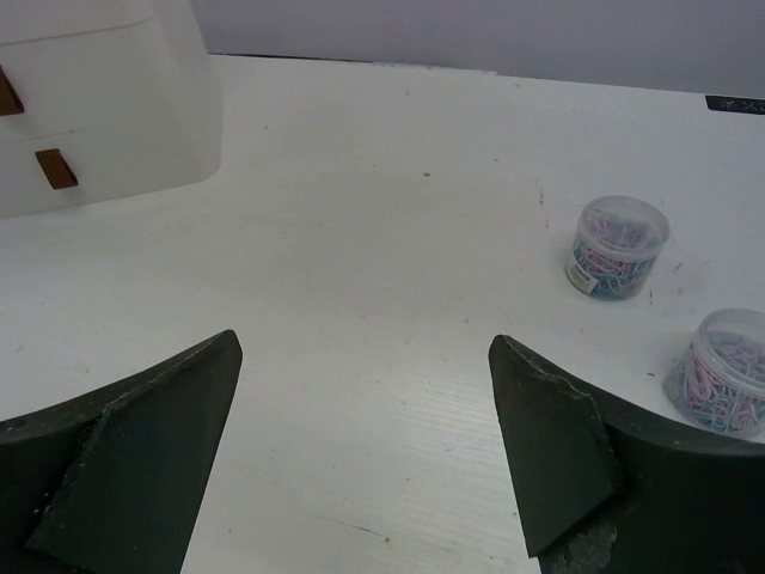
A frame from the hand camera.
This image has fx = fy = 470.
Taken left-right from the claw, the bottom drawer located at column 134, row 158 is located 23 cm to the left.
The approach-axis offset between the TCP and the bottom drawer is 30 cm.
